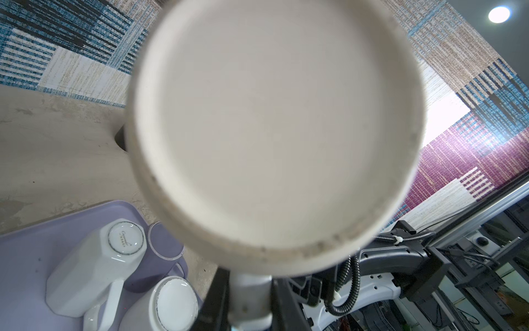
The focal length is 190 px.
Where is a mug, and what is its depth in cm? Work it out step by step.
Pixel: (89, 276)
Endpoints: (65, 257), (123, 283)
Size in pixels = √((123 - 65)² + (283 - 257)²) = 64 px
Physical size ≈ 7.9 cm
Depth = focal length × physical size / size in pixels = 190 × 7.9 / 64 = 23.5 cm
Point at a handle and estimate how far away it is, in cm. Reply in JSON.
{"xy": [114, 288], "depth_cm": 23.6}
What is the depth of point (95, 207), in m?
0.351
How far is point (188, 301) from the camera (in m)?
0.293
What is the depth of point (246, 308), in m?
0.071
